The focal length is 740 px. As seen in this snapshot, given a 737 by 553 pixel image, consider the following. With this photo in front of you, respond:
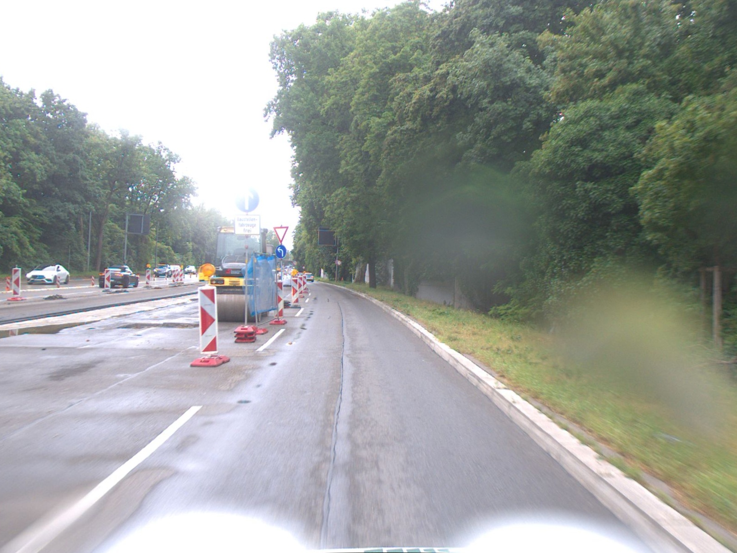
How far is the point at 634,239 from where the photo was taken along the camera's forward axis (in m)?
15.0

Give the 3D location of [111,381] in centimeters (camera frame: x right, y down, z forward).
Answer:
(-356, 139, 1040)

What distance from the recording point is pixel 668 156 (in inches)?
555

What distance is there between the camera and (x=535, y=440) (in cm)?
689

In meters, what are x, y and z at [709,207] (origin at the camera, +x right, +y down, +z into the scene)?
(5.51, -1.06, 11.91)

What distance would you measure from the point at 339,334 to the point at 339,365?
5932 mm

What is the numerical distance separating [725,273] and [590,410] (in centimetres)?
729

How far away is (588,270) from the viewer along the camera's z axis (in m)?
16.6

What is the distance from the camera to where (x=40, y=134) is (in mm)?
62659

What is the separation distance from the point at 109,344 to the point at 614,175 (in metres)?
10.8

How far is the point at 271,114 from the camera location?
224 feet

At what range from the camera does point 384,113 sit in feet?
136

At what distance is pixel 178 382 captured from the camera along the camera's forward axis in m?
10.4

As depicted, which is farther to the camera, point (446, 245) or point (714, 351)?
point (446, 245)

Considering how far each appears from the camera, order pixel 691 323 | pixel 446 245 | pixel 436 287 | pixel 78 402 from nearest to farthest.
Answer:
1. pixel 78 402
2. pixel 691 323
3. pixel 446 245
4. pixel 436 287

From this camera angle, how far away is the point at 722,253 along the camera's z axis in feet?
41.5

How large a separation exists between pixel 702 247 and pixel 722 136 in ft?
11.2

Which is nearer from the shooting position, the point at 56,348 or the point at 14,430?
the point at 14,430

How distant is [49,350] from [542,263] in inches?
449

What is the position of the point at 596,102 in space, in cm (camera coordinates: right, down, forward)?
(471, -341, 1522)

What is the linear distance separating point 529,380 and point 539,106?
16943 millimetres

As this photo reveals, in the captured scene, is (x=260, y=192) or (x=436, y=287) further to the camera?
(x=436, y=287)

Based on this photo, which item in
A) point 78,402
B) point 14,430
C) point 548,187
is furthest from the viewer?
point 548,187
